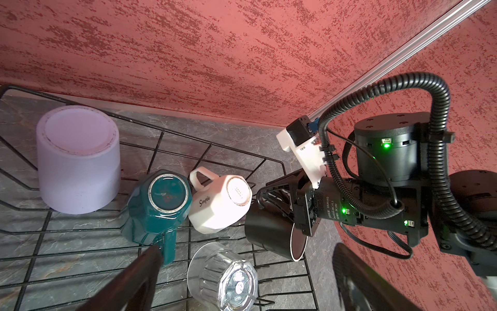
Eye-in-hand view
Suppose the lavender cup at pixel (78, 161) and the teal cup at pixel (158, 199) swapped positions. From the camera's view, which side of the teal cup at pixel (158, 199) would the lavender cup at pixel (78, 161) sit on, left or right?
Right

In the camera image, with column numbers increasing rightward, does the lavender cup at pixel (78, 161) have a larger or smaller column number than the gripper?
Smaller

